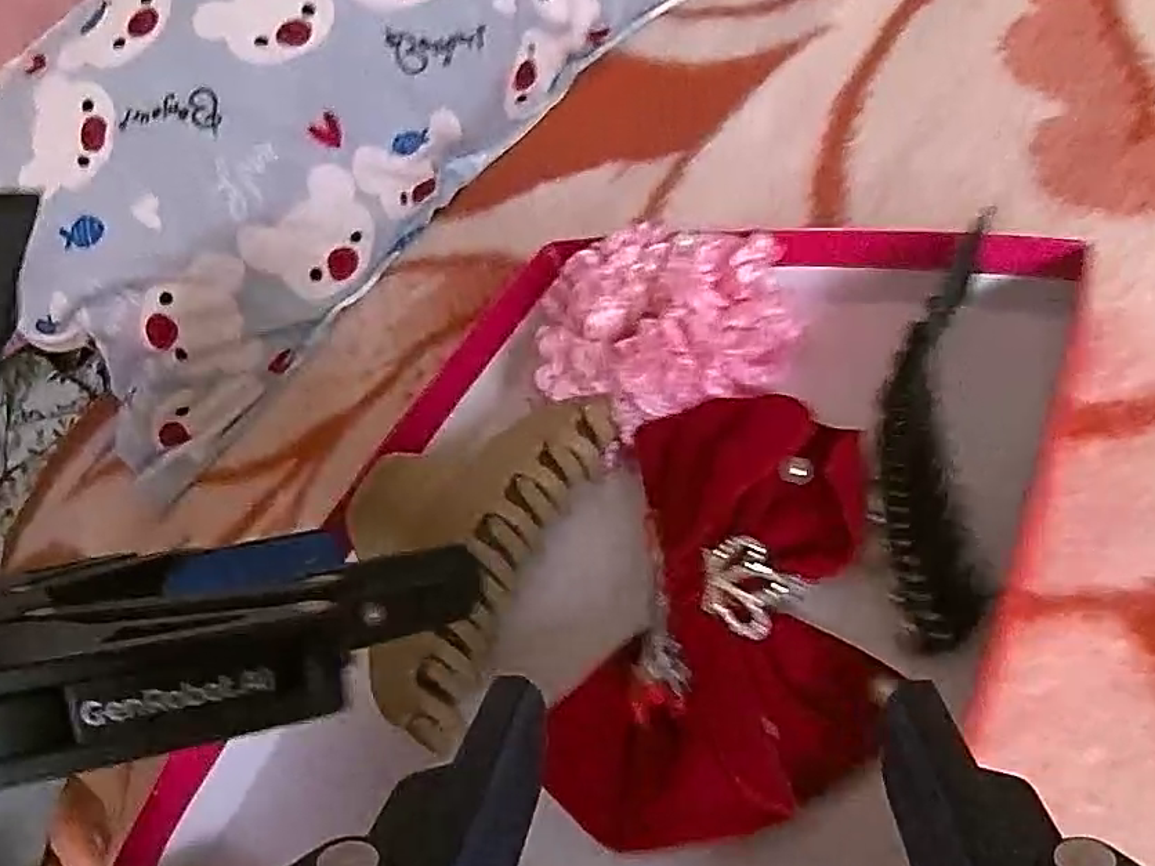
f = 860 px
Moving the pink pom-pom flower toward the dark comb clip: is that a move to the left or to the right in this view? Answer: right
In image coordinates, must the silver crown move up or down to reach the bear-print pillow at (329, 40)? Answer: up
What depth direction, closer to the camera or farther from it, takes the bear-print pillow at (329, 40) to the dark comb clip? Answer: closer
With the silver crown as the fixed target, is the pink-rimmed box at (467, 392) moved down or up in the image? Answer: down
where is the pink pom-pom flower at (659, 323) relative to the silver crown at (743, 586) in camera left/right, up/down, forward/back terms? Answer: left: 0.9 in, up: 2.9 in, forward: 1.8 in
